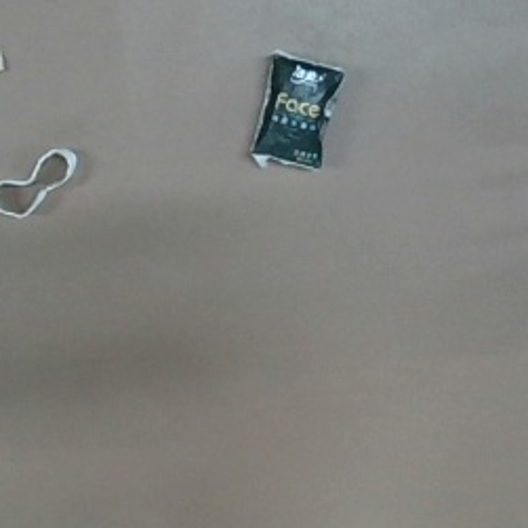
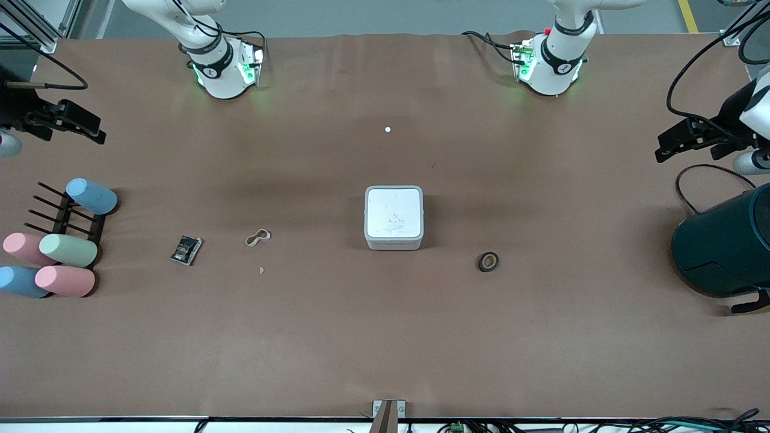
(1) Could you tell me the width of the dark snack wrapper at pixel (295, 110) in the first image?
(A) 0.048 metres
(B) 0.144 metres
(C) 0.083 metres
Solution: A
